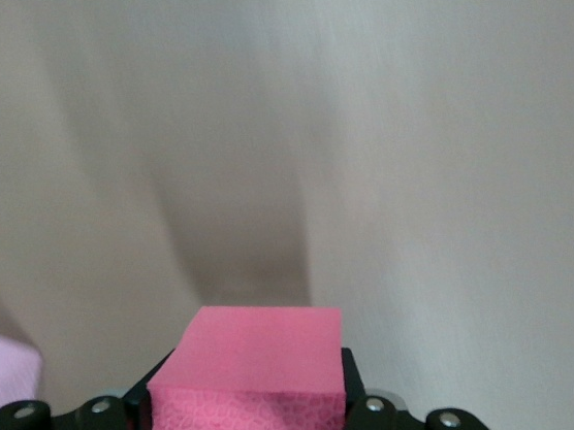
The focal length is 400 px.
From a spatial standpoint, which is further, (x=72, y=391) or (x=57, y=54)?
(x=72, y=391)

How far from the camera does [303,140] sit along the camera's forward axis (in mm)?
213

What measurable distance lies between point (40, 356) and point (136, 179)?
0.136m

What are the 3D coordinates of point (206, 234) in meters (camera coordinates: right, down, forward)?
(-0.045, 0.011, 0.227)

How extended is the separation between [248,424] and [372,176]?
14.0 centimetres

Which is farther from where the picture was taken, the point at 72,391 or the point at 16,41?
the point at 72,391

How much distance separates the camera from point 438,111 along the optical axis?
204 millimetres

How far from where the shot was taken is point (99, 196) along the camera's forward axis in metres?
0.228

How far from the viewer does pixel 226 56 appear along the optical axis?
20.7cm

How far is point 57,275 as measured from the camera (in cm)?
24.0

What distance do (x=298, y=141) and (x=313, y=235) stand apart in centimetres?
5.2

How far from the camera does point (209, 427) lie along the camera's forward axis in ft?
0.383

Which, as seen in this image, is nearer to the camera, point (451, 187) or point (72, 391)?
point (451, 187)

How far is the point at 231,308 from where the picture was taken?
168 millimetres

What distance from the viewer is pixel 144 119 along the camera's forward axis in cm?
21.7

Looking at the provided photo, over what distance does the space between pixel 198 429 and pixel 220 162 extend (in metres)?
0.138

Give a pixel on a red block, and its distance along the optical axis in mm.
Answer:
(251, 384), 117 mm

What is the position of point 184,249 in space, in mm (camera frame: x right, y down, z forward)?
(-59, 20, 230)
